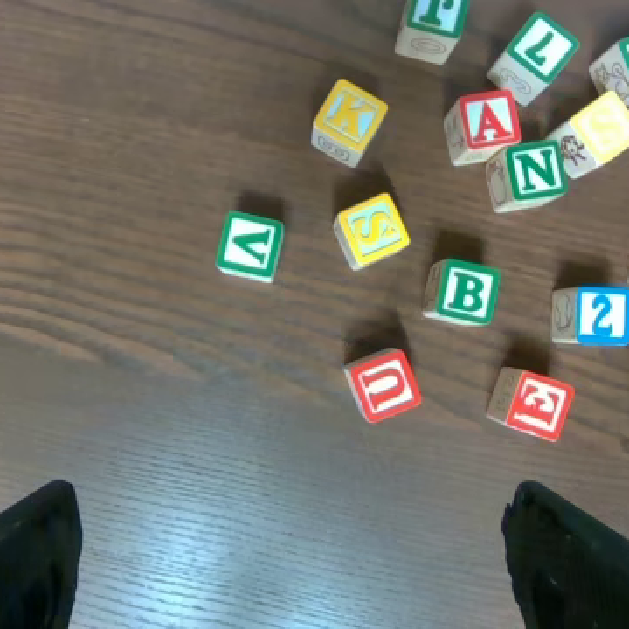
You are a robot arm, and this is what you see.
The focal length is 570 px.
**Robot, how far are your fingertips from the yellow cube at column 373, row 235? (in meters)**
approximately 0.218 meters

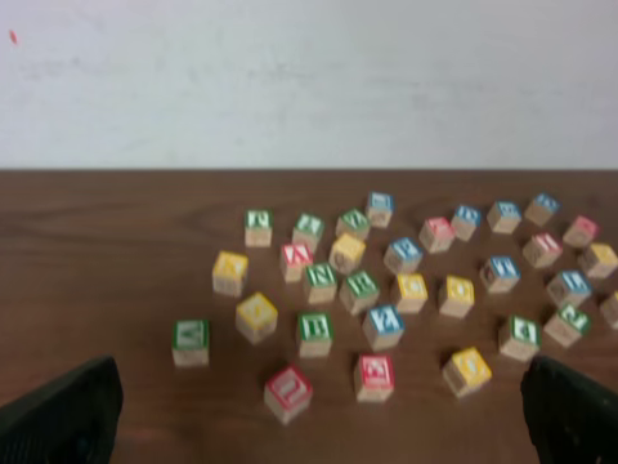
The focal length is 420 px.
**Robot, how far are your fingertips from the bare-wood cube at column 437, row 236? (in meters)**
approximately 0.447 meters

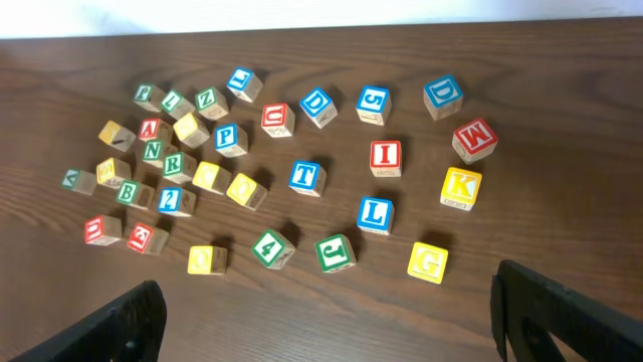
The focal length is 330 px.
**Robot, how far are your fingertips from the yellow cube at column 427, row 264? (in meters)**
approximately 0.223 meters

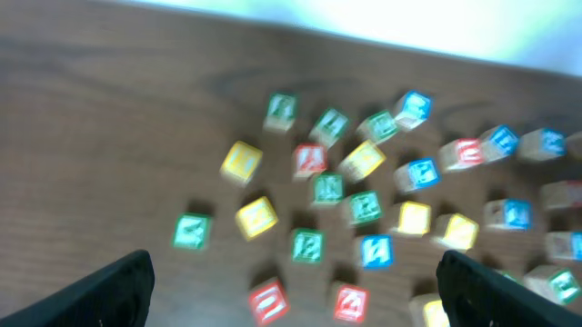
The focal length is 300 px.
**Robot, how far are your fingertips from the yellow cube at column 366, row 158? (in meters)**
approximately 0.250 meters

